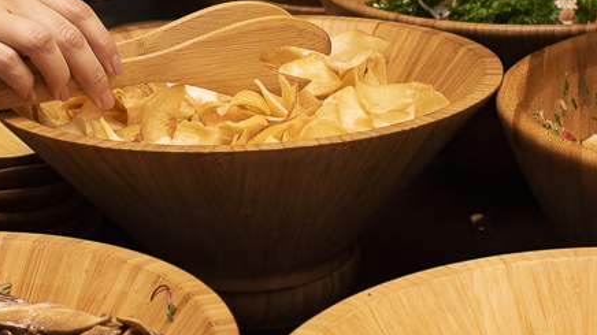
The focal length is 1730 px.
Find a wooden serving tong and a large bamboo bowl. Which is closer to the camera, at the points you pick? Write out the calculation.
Wooden serving tong: pixel (143, 59), depth ≈ 100.4 cm
Large bamboo bowl: pixel (273, 190), depth ≈ 87.2 cm
Comparison: 87.2 < 100.4
Closer: large bamboo bowl
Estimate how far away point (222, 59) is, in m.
1.029
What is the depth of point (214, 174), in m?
0.861
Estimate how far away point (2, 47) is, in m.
0.906
